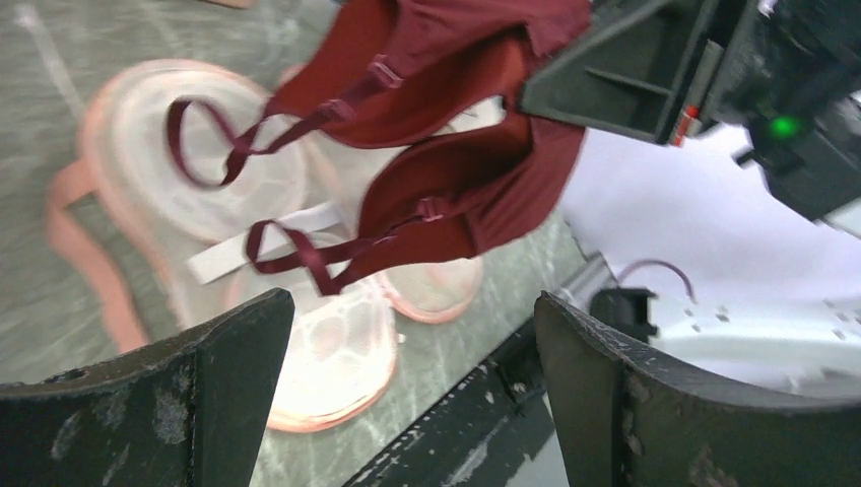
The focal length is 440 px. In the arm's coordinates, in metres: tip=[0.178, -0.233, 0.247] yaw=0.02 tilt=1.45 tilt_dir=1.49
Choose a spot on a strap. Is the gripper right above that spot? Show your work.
Strap: at (381, 80)
Spot straight below the gripper: (200, 394)
Offset right in the image ≈ -0.016 m, after correcting for the viewing angle (in raw pixels, the point is right of the landing spot)
Offset up in the image ≈ 0.101 m
Image right, in the arm's axes = (cos(yaw), sin(yaw)) = (cos(0.02), sin(0.02)) = (1.000, 0.020)
Image up, in the arm's axes = (-sin(yaw), cos(yaw)) = (-0.020, 1.000)
Move = offset right × image right + offset up × image up = -0.016 × (1.000, 0.020) + 0.101 × (-0.020, 1.000) = (-0.018, 0.101) m
Goal = tip + move = (0.178, -0.233) + (-0.018, 0.101) = (0.160, -0.132) m
Distance to move = √((-0.018)² + 0.101²) = 0.103 m
Lined up (within 0.02 m)? 0.103 ≥ 0.02, so no
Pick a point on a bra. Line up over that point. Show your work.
Bra: at (416, 58)
Spot straight below the gripper: (200, 394)
Offset right in the image ≈ -0.009 m, after correcting for the viewing angle (in raw pixels, the point is right of the landing spot)
Offset up in the image ≈ 0.106 m
Image right, in the arm's axes = (cos(yaw), sin(yaw)) = (cos(0.02), sin(0.02)) = (1.000, 0.020)
Image up, in the arm's axes = (-sin(yaw), cos(yaw)) = (-0.020, 1.000)
Move = offset right × image right + offset up × image up = -0.009 × (1.000, 0.020) + 0.106 × (-0.020, 1.000) = (-0.011, 0.106) m
Goal = tip + move = (0.178, -0.233) + (-0.011, 0.106) = (0.167, -0.127) m
Distance to move = √((-0.011)² + 0.106²) = 0.107 m
Lined up already (within 0.02 m)? 0.107 ≥ 0.02, so no
